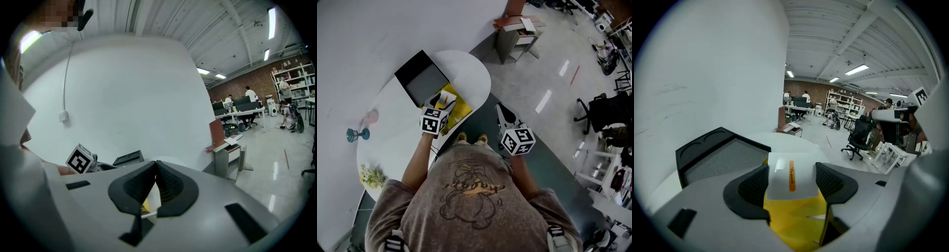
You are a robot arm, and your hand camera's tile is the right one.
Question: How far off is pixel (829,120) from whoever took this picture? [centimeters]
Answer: Estimated at 372.2 cm.

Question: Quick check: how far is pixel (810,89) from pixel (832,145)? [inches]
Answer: That's roughly 170.3 in.

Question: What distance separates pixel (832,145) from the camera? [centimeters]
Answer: Looks like 209.0 cm.

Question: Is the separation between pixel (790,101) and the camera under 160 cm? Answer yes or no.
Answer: no

